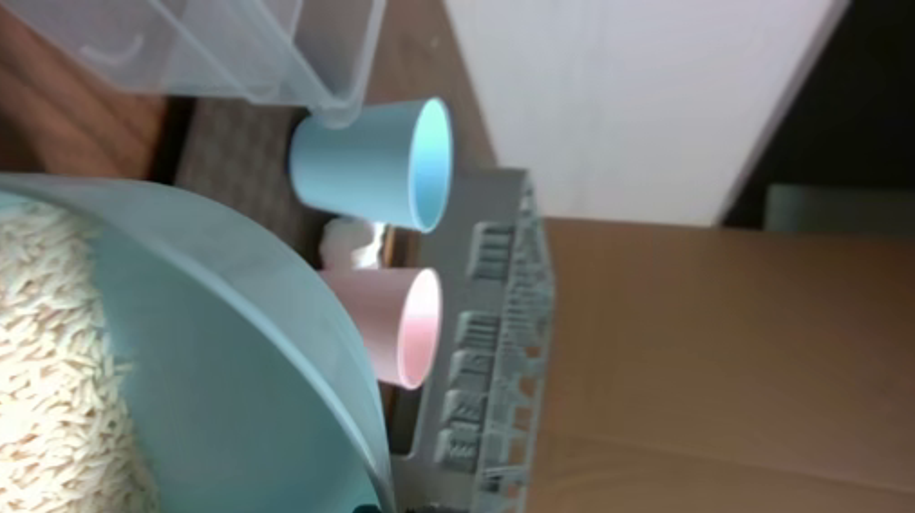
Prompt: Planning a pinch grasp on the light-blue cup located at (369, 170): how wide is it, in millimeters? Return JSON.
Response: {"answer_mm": 63}

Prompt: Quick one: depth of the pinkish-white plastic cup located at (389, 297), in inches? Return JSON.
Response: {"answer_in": 13.5}

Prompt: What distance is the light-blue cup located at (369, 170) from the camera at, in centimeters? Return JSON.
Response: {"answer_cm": 32.7}

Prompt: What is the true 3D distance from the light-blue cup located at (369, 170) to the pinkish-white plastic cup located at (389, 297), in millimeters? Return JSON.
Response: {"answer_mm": 72}

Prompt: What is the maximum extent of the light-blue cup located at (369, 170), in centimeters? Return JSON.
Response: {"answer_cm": 10.4}

